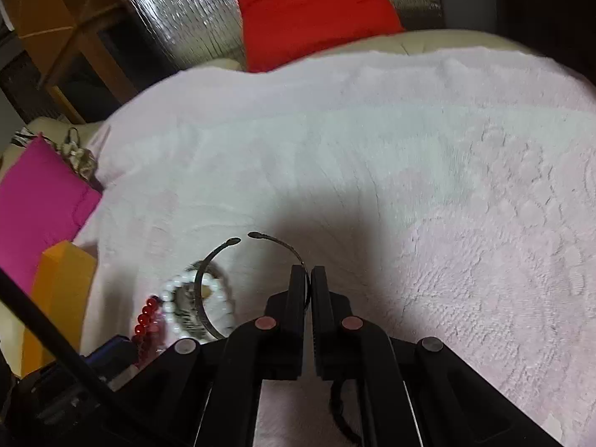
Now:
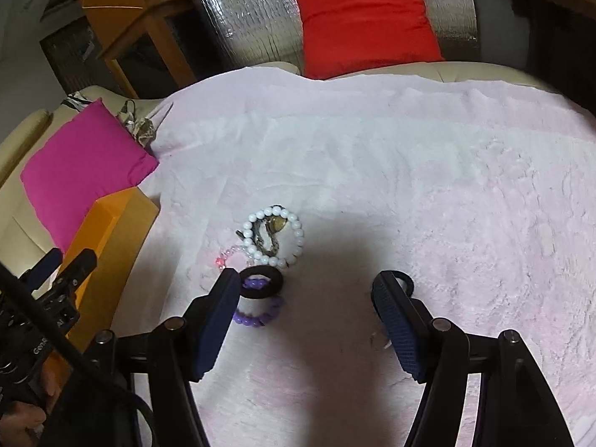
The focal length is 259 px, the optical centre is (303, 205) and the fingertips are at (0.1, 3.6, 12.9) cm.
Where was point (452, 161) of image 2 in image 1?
[437, 166]
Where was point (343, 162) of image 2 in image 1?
[283, 185]
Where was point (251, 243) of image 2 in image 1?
[174, 320]
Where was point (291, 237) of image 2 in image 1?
[218, 312]
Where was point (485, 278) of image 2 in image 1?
[497, 350]
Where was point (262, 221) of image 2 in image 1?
[183, 290]
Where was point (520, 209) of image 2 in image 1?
[540, 230]
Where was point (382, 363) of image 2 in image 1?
out of view
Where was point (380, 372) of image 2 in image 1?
out of view
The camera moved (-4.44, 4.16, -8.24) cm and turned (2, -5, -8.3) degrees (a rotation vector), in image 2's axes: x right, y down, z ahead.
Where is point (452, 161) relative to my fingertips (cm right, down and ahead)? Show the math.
Same point in image 1: (437, 166)
Lens distortion: too large to triangulate
Depth by eye ≈ 25.5 cm
Right of the camera ≈ 16.7 cm
Down from the camera ≈ -5.0 cm
Offset = (right, down, depth) - fingertips = (16.7, -5.0, 25.5) - (0.1, 3.6, 12.9) = (16.6, -8.6, 12.6) cm
Between the fingers? no
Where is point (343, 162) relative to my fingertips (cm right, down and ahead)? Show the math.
Same point in image 1: (283, 185)
Lens distortion: small
Without the rotation = (283, 185) rotated by (-2, 5, 8.3) degrees = (308, 193)
Disparity in x = 308 - 343 = -35 px
Pixels from centre = 308 - 303 = 5 px
Depth = (focal length * move right - pixels from centre * move ahead) / disparity = (259 * (-4.44) - 5 * (-8.24)) / (-35) = (-1149.96 - (-41.2)) / (-35) = -1108.76 / (-35) = 31.7 cm
Right of the camera = (x - centre x) * depth / focal length = (343 - 303) * 31.7 / 259 = 4.9 cm
Down from the camera = (y - centre y) * depth / focal length = (162 - 205) * 31.7 / 259 = -5.3 cm
Offset = (right, down, depth) - fingertips = (4.9, -5.3, 31.7) - (0.1, 3.6, 12.9) = (4.8, -8.9, 18.8) cm
Between the fingers? no
